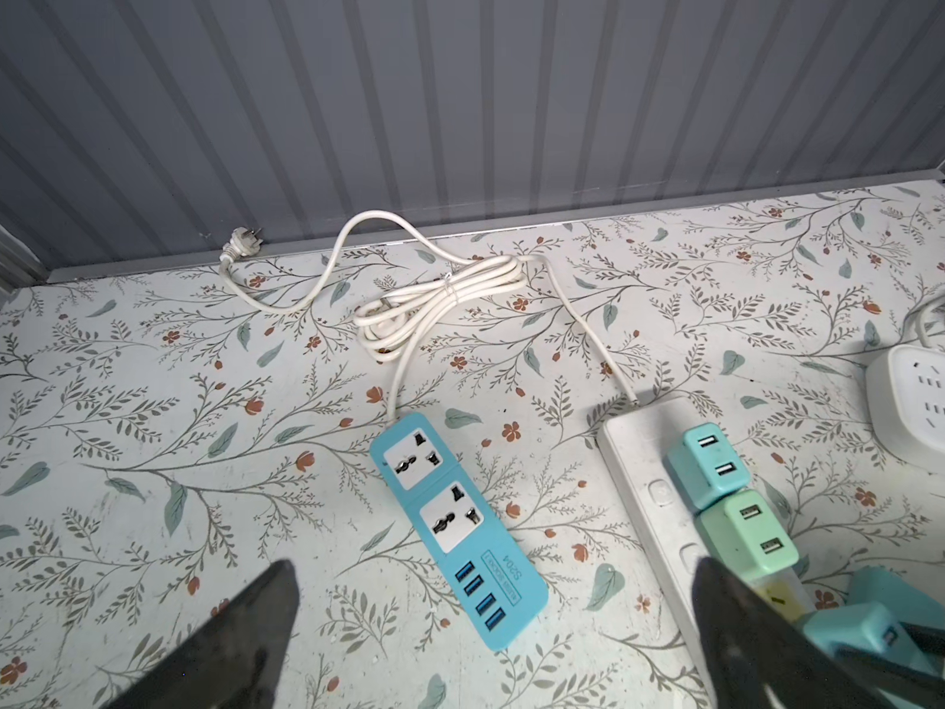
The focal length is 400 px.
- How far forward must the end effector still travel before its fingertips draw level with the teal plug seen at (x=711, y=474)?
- The forward distance from the fingertips along the tool axis to the teal plug seen at (x=711, y=474) is 12.4 centimetres.
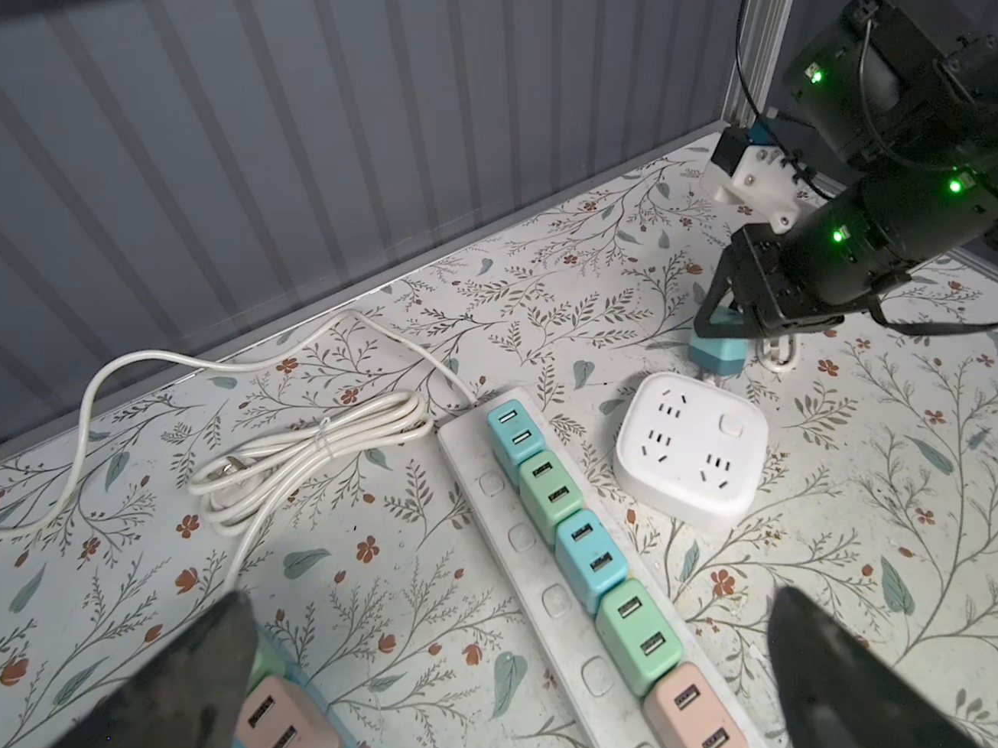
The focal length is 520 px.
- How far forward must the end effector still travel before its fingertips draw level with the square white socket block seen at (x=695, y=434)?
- The forward distance from the fingertips along the tool axis to the square white socket block seen at (x=695, y=434) is 24.0 centimetres.
